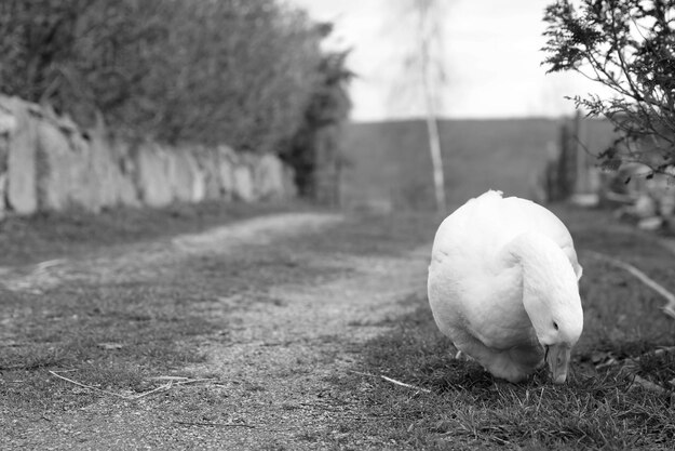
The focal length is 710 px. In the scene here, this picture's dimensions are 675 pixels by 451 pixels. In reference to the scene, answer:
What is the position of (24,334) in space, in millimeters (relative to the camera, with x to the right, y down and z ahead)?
(-2055, 716, 4658)

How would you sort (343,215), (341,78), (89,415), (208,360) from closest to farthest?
(89,415)
(208,360)
(343,215)
(341,78)

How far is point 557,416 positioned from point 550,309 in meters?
0.50

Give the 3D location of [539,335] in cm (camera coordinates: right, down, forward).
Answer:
(90, 49, 317)

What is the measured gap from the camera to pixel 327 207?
22.0 meters

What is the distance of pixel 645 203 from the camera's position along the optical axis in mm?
16120

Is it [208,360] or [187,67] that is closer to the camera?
[208,360]

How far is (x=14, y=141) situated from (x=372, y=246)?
5234 mm

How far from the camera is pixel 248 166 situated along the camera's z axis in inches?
745

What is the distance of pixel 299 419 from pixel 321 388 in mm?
446

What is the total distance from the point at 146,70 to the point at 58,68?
1.83m

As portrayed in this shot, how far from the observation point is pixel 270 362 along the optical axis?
14.2 feet

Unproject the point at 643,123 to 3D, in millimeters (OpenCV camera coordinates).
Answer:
(1691, -562, 3925)

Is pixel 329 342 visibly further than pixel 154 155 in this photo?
No

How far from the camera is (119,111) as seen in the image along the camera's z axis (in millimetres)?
12120

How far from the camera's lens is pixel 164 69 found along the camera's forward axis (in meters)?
12.4

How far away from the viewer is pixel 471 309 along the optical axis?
3.32 metres

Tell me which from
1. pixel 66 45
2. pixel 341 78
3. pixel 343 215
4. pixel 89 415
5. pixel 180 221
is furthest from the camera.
pixel 341 78

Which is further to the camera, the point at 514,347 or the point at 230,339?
the point at 230,339

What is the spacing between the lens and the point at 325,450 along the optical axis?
3.02 metres

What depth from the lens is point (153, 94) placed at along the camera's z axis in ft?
41.5

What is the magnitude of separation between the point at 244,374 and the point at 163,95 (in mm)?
9705

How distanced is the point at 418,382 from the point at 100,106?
9.35 m
